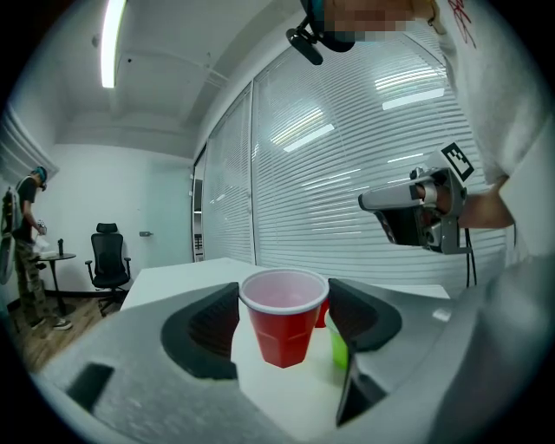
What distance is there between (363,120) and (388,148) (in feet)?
0.51

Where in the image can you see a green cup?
[338, 351]

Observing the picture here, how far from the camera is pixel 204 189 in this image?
150.2 cm

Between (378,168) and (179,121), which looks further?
(179,121)

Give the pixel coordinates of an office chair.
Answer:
[108,261]

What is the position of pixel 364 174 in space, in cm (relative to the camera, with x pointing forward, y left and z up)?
(40.5, -28.4, 15.6)

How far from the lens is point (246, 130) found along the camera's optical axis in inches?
35.42

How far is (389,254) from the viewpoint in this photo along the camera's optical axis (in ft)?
1.12

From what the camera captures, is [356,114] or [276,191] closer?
[356,114]

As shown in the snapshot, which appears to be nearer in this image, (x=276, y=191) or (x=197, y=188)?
(x=276, y=191)

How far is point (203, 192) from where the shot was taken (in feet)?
4.95

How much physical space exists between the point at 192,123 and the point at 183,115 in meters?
0.35

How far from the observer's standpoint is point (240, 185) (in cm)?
87.7

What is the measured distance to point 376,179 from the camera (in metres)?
0.38

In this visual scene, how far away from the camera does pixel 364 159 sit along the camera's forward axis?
0.40 m

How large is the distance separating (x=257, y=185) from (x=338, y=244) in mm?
554

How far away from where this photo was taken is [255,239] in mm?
755

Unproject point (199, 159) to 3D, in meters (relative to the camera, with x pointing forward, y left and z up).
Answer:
(2.123, 1.600, 1.127)

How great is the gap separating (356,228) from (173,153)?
327.3 cm
